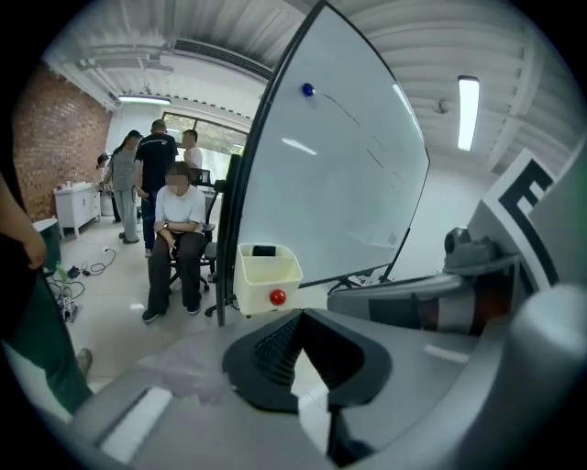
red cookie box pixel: Not found
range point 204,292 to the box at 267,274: 138.6 cm
